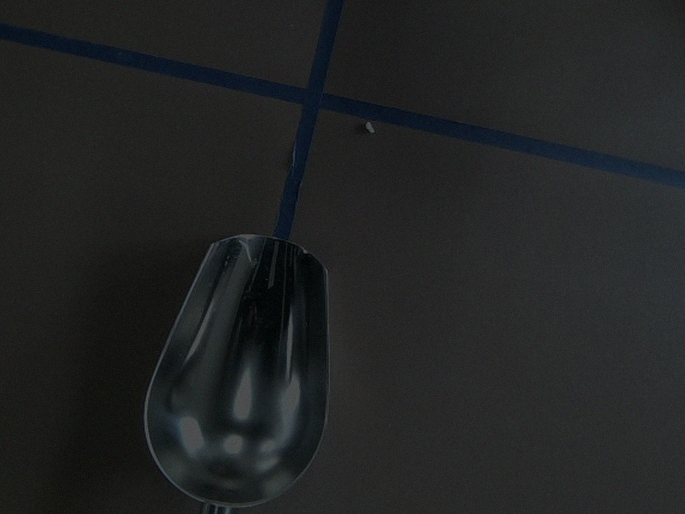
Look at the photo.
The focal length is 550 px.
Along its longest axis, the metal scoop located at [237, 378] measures 15cm.
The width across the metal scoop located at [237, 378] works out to 10cm.
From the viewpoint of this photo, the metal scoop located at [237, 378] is 31cm away.
